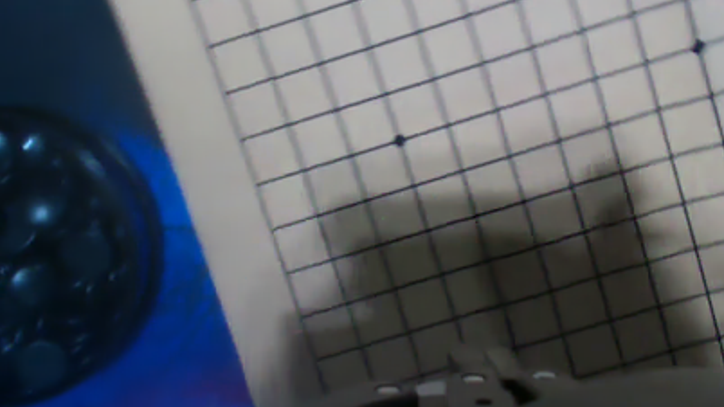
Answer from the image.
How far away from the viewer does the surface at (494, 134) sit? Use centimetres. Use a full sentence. From the lens, the surface at (494, 134) is about 38.2 cm away.
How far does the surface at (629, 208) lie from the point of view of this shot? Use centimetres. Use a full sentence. The surface at (629, 208) sits 38.9 cm from the camera.
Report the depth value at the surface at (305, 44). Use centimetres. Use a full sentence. The surface at (305, 44) lies at roughly 37.3 cm from the camera.
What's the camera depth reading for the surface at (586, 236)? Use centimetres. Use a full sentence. The range from the camera to the surface at (586, 236) is 39.1 cm.
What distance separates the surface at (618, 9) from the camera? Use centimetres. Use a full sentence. From the viewpoint of this photo, the surface at (618, 9) is 37.3 cm away.
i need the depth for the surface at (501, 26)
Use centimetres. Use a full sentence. Measured from the camera, the surface at (501, 26) is 37.3 cm away.
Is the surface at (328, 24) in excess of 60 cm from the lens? no
